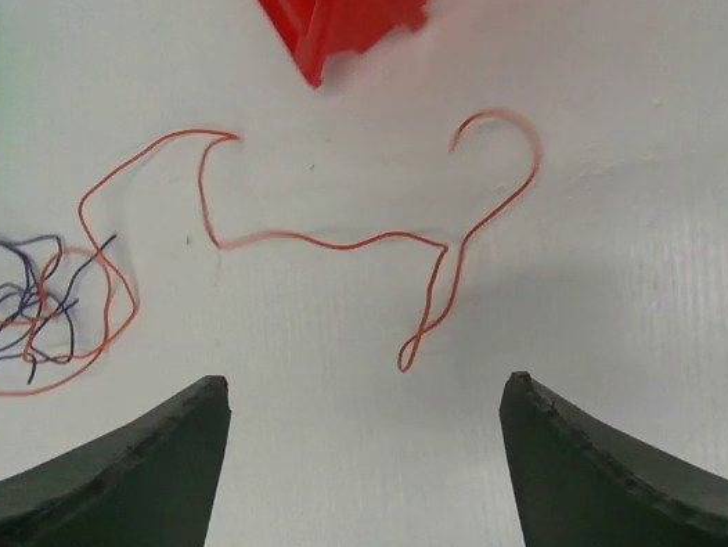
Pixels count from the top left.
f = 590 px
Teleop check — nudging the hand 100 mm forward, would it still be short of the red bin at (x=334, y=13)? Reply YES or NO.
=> YES
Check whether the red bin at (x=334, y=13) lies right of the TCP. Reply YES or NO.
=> NO
